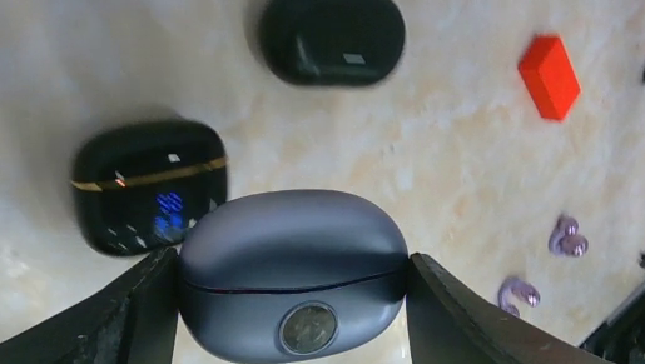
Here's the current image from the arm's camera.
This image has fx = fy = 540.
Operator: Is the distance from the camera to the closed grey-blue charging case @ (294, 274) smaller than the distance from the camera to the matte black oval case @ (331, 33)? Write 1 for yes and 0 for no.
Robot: 1
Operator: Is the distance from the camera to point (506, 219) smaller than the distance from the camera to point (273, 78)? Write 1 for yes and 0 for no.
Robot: 0
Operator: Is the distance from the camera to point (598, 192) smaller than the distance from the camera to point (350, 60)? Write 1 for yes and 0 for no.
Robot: 0
